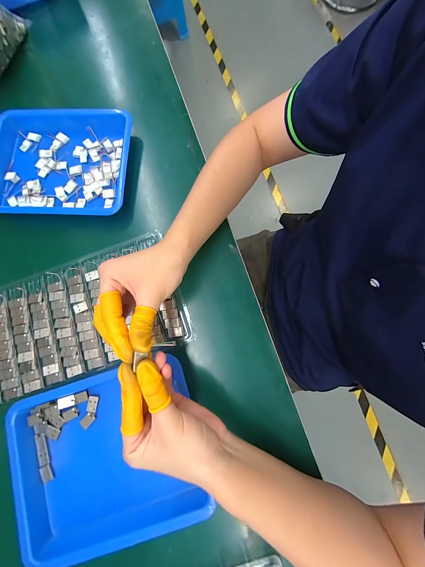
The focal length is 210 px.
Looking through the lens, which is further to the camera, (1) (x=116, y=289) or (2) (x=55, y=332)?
(2) (x=55, y=332)

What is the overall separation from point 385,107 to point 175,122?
28.3 centimetres

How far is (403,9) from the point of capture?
0.15 m

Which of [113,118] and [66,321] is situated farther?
[113,118]

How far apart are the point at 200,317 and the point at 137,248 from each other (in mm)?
132

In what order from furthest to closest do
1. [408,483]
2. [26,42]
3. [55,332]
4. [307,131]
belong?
[408,483], [26,42], [55,332], [307,131]

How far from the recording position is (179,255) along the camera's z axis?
0.20 metres

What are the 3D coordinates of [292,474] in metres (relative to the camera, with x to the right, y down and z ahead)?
(0.079, 0.191, 0.221)

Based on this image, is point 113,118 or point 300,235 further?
point 300,235

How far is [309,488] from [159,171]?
1.459ft

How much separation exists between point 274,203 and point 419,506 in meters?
1.10

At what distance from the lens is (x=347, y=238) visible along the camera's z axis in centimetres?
26.1

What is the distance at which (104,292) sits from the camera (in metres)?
0.17

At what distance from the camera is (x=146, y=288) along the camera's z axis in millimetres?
186

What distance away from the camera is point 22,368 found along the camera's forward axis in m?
0.26

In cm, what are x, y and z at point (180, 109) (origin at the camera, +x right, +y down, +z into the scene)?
(-5.5, -28.8, 32.5)

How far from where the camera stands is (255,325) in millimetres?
282

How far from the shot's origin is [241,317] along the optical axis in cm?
28.5

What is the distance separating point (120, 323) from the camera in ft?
0.57

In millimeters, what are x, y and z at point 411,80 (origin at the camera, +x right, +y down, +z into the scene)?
(142, -148, 153)

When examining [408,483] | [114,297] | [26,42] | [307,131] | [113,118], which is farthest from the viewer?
[408,483]

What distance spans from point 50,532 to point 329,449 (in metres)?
1.20

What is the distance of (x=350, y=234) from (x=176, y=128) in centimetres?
30.7
